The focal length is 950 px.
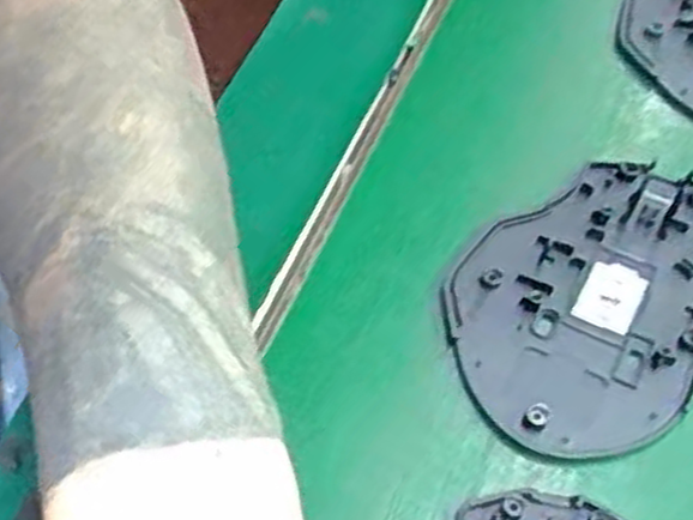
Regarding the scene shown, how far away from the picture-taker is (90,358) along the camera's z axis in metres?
0.198

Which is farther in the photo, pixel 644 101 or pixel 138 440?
pixel 644 101

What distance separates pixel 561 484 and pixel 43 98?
0.171 m

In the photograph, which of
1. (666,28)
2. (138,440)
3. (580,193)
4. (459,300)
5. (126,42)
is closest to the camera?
(138,440)

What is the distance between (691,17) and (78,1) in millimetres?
243

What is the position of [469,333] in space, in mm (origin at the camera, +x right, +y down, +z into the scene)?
(36, 22, 291)

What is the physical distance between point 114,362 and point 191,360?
0.018 metres

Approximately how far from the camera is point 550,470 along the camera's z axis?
267 mm

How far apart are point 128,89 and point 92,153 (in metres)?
0.023

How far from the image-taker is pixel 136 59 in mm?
253

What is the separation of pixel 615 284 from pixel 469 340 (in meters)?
0.050

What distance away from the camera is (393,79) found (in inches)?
14.41

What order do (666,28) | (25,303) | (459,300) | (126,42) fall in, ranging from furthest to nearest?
(666,28), (459,300), (126,42), (25,303)

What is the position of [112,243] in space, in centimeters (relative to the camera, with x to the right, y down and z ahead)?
(-5.5, -0.4, 21.7)

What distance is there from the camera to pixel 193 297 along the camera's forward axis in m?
0.216

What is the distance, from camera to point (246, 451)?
197mm

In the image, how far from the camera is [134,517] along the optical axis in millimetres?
181

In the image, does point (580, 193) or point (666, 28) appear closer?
point (580, 193)

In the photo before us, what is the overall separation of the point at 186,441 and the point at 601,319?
6.00 inches

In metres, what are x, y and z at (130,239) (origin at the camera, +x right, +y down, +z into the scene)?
(-0.051, -0.005, 0.218)

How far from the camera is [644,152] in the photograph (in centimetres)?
34.2

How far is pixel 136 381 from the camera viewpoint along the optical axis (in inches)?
7.78

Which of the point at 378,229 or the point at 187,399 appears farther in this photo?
the point at 378,229
